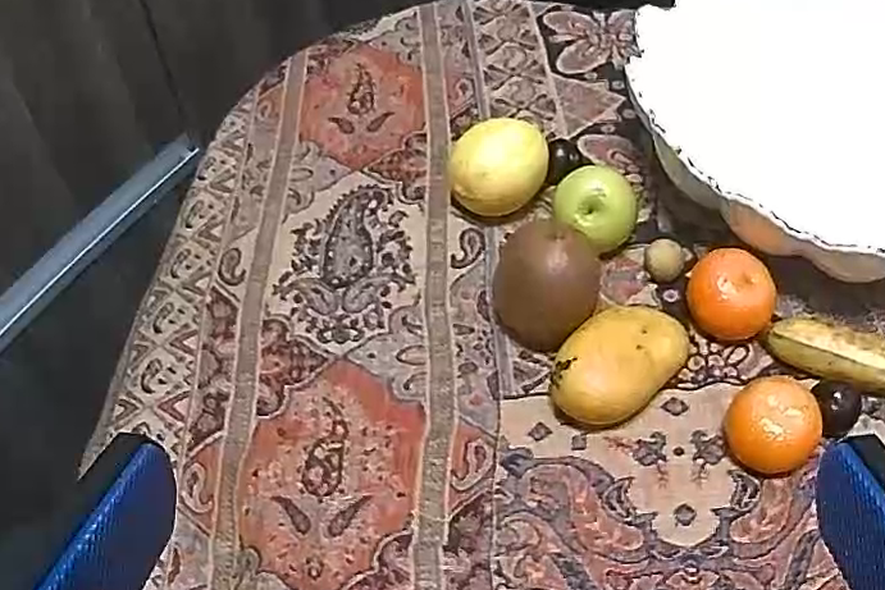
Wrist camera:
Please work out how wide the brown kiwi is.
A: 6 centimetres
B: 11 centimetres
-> A
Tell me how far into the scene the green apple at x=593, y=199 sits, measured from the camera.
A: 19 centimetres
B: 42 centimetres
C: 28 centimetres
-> B
